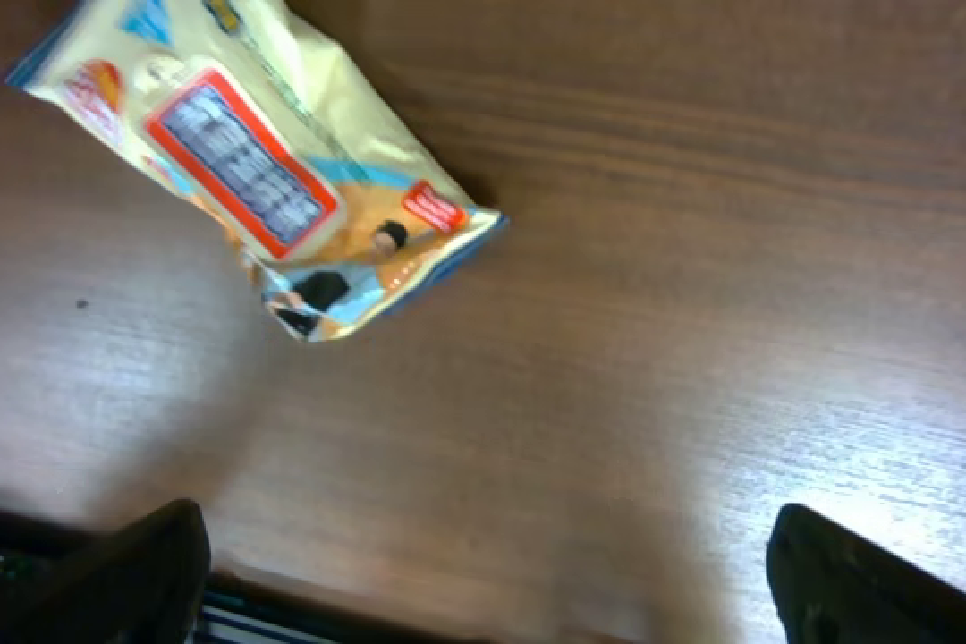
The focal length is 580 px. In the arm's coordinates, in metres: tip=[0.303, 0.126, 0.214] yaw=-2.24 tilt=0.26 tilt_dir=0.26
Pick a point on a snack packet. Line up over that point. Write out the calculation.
Snack packet: pixel (226, 97)
Spot straight below the gripper: (575, 276)
Error right in the image ≈ -0.161 m
Error up in the image ≈ 0.084 m
Image right, in the arm's axes = (cos(yaw), sin(yaw)) = (cos(-2.24), sin(-2.24)) = (-0.620, -0.784)
Image up, in the arm's axes = (-sin(yaw), cos(yaw)) = (0.784, -0.620)
Move = error right * image right + error up * image up = -0.161 * (-0.620, -0.784) + 0.084 * (0.784, -0.620) = (0.166, 0.074) m
Goal = tip + move = (0.303, 0.126) + (0.166, 0.074) = (0.469, 0.200) m
Length of the move = sqrt(0.166^2 + 0.074^2) = 0.182 m
Already lined up (within 0.02 m)? 0.182 >= 0.02, so no
